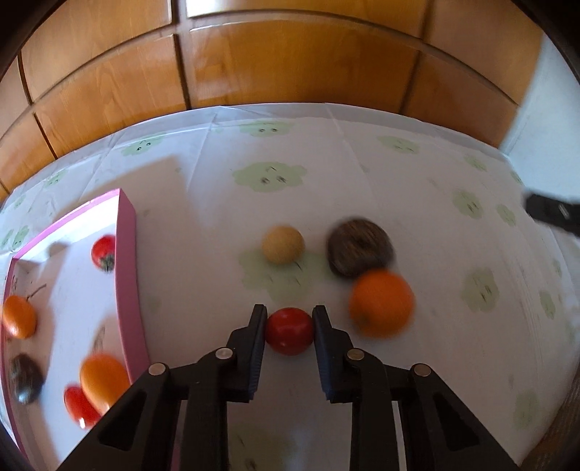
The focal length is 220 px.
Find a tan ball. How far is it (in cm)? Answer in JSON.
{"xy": [283, 244], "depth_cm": 13.8}
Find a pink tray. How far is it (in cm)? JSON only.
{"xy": [127, 275], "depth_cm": 11.7}
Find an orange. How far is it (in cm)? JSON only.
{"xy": [381, 303], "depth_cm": 10.6}
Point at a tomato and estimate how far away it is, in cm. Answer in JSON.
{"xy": [289, 330], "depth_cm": 10.0}
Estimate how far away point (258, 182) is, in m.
0.191
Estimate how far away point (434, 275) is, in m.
0.152
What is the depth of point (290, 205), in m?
0.179
